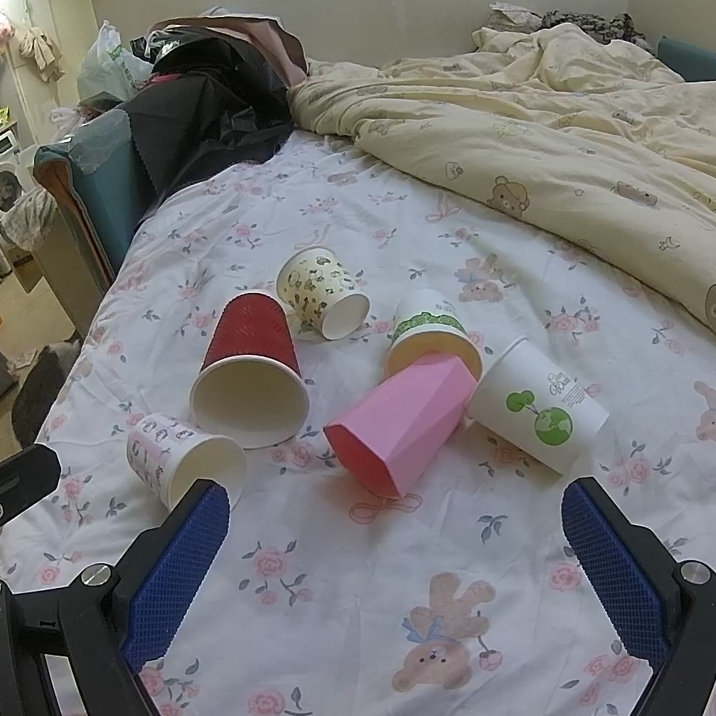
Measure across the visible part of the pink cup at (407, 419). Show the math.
True size ≈ 5.8 cm
Edge pixels: (380, 385), (435, 455)
Size in pixels = sqrt((435 - 380)^2 + (455 - 385)^2) = 89 px
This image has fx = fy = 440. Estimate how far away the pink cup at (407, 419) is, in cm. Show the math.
Distance from the camera = focal length * true size / size in pixels = 440 * 5.8 / 89 = 28.7 cm
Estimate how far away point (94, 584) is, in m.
0.065
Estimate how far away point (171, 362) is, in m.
0.397
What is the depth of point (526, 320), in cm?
39.8
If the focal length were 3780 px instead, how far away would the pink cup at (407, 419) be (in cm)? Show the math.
Distance from the camera = focal length * true size / size in pixels = 3780 * 5.8 / 89 = 246.3 cm
